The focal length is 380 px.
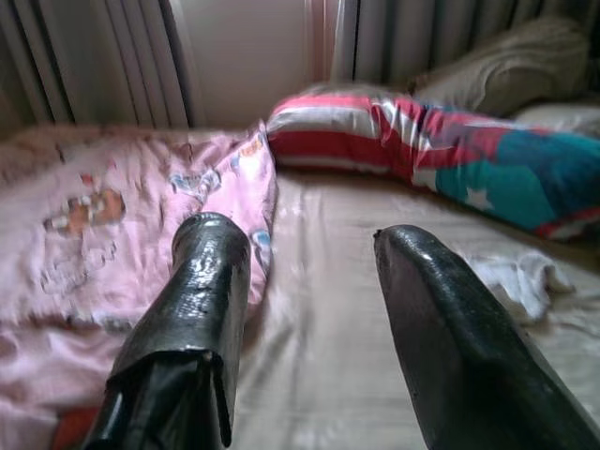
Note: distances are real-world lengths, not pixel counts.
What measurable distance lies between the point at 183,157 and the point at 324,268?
1.857 feet

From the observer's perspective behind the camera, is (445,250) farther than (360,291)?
No

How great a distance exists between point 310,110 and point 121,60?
0.679 m

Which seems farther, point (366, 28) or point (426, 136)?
point (366, 28)

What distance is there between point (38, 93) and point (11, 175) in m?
0.472

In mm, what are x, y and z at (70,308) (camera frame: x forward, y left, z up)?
(495, 302, -117)

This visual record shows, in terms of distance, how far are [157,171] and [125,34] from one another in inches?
20.48

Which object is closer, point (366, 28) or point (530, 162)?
point (530, 162)

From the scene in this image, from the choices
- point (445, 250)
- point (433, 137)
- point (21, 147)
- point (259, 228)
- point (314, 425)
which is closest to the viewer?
point (445, 250)

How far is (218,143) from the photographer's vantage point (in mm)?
1032

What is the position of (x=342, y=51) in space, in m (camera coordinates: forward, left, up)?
(1.162, -0.137, 0.527)

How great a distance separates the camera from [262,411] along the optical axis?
1.407 ft

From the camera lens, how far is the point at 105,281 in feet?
1.915

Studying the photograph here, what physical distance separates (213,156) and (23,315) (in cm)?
59.6

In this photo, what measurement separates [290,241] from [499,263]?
14.52 inches

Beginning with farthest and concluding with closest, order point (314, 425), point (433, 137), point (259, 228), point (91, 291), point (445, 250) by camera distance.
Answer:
1. point (433, 137)
2. point (259, 228)
3. point (91, 291)
4. point (314, 425)
5. point (445, 250)

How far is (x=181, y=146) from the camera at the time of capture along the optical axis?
1038 millimetres

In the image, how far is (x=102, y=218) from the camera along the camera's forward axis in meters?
0.765

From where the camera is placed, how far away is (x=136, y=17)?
1.110m

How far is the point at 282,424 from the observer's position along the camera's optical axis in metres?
0.417

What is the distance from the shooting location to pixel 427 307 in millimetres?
70

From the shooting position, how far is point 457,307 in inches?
2.54

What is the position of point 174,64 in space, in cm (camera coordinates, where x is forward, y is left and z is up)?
(120.8, 40.0, 50.6)
